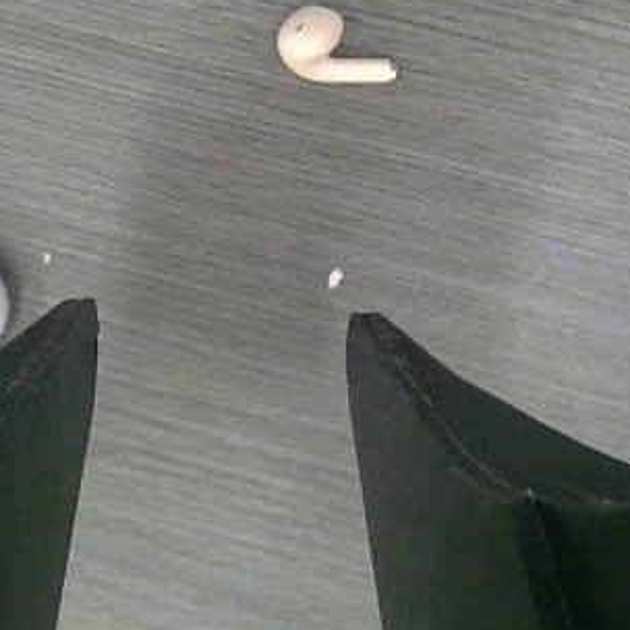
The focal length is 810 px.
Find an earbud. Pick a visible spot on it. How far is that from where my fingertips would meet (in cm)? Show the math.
Where the fingertips would meet: at (217, 335), depth ≈ 14.9 cm
Earbud: at (309, 32), depth ≈ 20.4 cm
Ahead = object depth - fingertip depth = 20.4 - 14.9 = 5.5 cm
Right of the fingertips ≈ 2.2 cm
Down from the fingertips ≈ -7.0 cm
Distance = √(ahead² + right² + down²) = √(5.5² + 2.2² + (-7.0)²) = 9.2 cm
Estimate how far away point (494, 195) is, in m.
0.213
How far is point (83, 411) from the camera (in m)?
0.139
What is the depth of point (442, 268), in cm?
21.6
